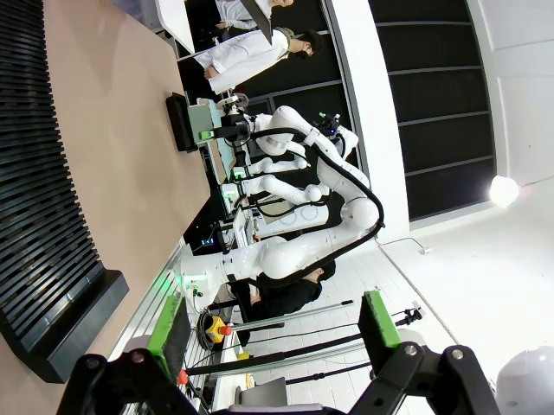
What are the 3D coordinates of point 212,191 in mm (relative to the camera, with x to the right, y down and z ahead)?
(-433, -140, 2089)

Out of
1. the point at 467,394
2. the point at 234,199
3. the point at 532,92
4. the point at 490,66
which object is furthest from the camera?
the point at 490,66

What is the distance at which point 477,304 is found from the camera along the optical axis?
3.205 metres

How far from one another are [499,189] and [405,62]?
296.0 cm

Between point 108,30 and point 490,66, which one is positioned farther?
point 490,66

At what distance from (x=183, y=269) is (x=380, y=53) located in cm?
467.9

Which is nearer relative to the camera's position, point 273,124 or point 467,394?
point 467,394

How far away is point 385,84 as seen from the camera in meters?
4.473

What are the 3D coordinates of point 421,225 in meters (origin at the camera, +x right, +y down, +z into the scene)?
(2.682, 0.241, 5.411)

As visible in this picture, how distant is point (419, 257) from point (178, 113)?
4618mm

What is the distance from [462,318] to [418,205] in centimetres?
270.3

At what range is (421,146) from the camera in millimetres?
5035

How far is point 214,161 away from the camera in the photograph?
6.928 ft

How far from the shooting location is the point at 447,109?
4829 millimetres

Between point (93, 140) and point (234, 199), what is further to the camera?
point (234, 199)

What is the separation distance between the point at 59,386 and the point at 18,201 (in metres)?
0.189

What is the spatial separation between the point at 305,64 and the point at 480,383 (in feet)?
16.934

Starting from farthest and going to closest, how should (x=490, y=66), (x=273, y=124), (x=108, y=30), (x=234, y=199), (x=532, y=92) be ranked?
(x=490, y=66), (x=532, y=92), (x=234, y=199), (x=273, y=124), (x=108, y=30)

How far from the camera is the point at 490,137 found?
5022 millimetres

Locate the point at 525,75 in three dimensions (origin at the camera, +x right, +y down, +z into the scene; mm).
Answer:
(4084, -2240, 3601)

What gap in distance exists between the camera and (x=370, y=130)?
4693mm

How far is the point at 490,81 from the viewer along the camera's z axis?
14.995 ft

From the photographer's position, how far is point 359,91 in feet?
14.745
